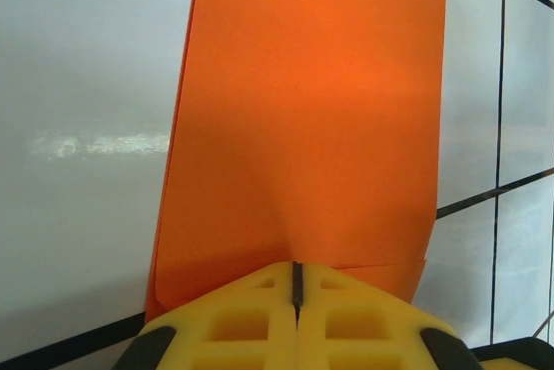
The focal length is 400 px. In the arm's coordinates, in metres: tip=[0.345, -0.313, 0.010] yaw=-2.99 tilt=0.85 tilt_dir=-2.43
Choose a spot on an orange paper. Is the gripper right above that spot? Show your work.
Orange paper: at (303, 151)
Where the gripper would land: (285, 278)
Offset right in the picture ≈ 0.006 m
Offset up in the picture ≈ 0.030 m
Picture right, in the arm's axes = (cos(yaw), sin(yaw)) = (cos(-2.99), sin(-2.99)) = (-0.989, -0.151)
Picture up, in the arm's axes = (-sin(yaw), cos(yaw)) = (0.151, -0.989)
Move = offset right · picture right + offset up · picture up = 0.006 · (-0.989, -0.151) + 0.030 · (0.151, -0.989) = (-0.001, -0.031) m
New position = tip + move = (0.345, -0.313) + (-0.001, -0.031) = (0.344, -0.344) m
Distance to move = √((-0.001)² + (-0.031)²) = 0.031 m
Lined up (within 0.02 m)? 0.031 ≥ 0.02, so no
